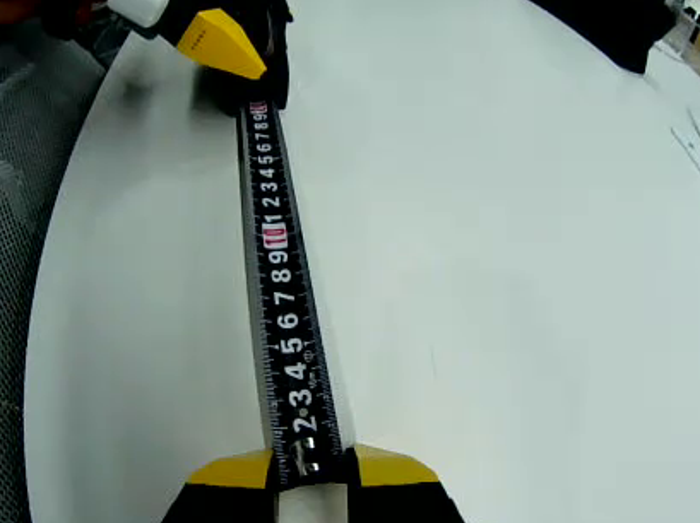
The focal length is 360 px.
Input: Set the gripper width for the tape measure at (293, 371): how wide is it?
Output: The tape measure at (293, 371): about 2.5 cm.
